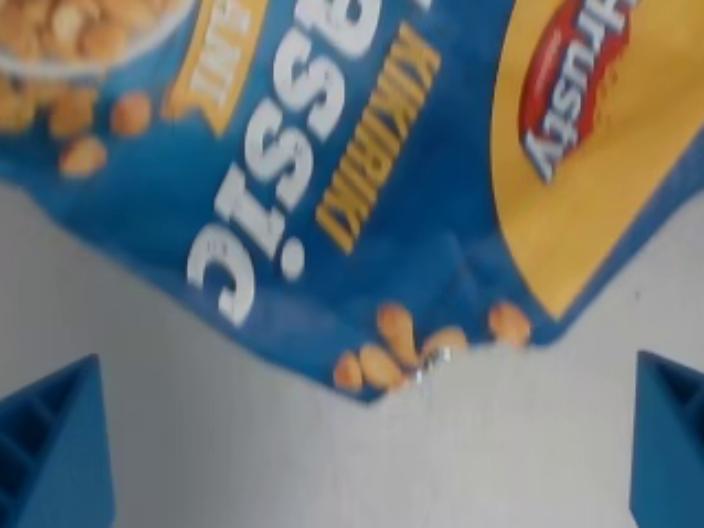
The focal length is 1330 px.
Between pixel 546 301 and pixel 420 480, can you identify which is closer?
pixel 546 301

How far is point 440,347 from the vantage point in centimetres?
32.2

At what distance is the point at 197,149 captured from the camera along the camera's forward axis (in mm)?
328

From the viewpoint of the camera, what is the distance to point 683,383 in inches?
5.41

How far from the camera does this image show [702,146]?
0.305m

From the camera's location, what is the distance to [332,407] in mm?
364

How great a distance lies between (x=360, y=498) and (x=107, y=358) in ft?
0.264

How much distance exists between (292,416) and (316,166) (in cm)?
7.8

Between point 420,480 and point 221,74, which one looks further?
point 420,480

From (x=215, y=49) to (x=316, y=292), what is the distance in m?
0.062

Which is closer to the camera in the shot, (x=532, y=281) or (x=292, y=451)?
(x=532, y=281)

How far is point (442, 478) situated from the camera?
371 mm

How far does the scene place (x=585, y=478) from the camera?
371mm

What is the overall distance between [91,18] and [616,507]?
19.2 cm

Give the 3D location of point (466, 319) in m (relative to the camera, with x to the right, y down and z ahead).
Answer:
(0.028, 0.013, 0.319)

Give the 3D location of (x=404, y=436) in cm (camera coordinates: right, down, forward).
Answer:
(1.5, 4.8, 36.6)

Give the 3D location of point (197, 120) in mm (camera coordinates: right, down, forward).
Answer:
(-37, -34, 327)

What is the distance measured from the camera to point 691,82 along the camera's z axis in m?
0.302

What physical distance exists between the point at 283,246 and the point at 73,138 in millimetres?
58

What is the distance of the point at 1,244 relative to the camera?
34.8cm

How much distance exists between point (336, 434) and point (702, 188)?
120 millimetres
